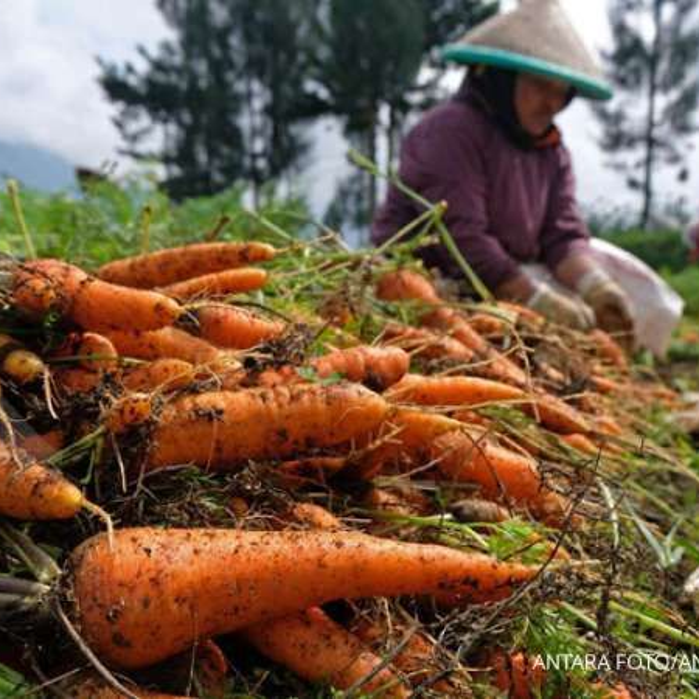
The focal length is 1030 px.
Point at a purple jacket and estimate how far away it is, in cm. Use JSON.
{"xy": [485, 194], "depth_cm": 265.7}
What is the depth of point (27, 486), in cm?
127.2
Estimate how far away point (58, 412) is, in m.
1.37
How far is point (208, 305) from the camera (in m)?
1.53
